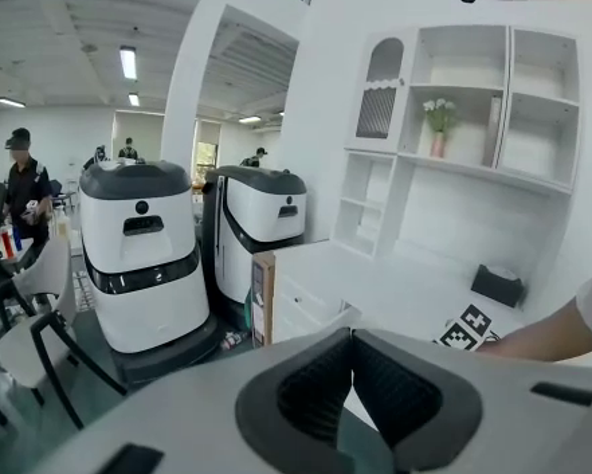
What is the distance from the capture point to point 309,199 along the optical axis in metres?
1.506

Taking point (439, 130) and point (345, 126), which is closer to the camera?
point (439, 130)

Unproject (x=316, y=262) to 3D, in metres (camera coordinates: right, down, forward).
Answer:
(0.083, 0.108, 0.850)

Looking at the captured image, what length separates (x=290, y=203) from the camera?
4.160 feet

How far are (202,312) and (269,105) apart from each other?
4278 millimetres

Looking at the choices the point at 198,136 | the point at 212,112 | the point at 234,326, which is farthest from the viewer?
the point at 198,136

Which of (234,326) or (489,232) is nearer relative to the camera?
(489,232)

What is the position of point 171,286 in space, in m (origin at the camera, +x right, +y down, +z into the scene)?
(-0.583, 0.226, 0.902)

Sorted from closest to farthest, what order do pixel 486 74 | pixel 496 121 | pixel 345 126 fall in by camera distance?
pixel 496 121
pixel 486 74
pixel 345 126

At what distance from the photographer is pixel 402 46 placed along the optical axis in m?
0.611

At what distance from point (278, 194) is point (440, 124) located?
91.5 centimetres

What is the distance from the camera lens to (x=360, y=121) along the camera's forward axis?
848 mm

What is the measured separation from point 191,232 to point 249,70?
115.69 inches

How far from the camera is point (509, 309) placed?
1.612 feet

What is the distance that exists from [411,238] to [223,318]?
135.2cm

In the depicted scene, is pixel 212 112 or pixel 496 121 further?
pixel 212 112

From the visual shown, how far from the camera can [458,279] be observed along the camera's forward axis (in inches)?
28.69

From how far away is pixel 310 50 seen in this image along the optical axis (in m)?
1.348

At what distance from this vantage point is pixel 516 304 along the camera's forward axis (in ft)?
1.593

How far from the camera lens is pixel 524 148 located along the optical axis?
0.468 metres

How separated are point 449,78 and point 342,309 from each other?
1.195m

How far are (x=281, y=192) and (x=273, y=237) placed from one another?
268 millimetres

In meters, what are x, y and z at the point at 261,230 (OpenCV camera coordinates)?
(-0.202, -0.038, 1.191)
